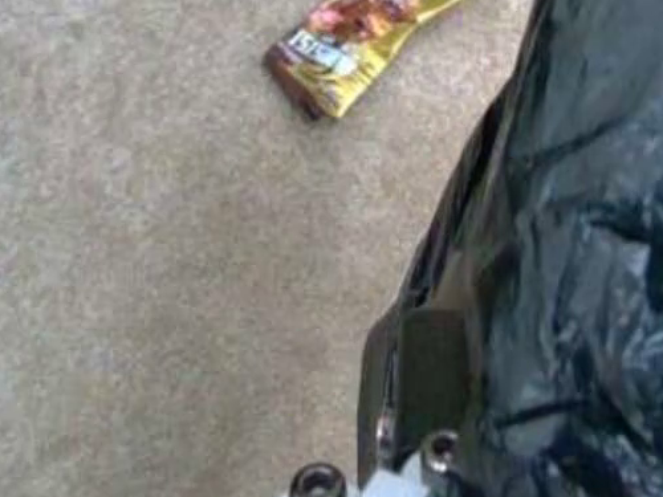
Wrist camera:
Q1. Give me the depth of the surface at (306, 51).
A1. 0.527 m, roughly.

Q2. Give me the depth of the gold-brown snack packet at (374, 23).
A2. 0.544 m, roughly.

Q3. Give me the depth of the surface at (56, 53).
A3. 0.492 m, roughly.

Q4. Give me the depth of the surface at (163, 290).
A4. 0.469 m, roughly.

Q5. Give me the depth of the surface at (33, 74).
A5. 0.485 m, roughly.

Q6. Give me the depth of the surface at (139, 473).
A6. 0.438 m, roughly.

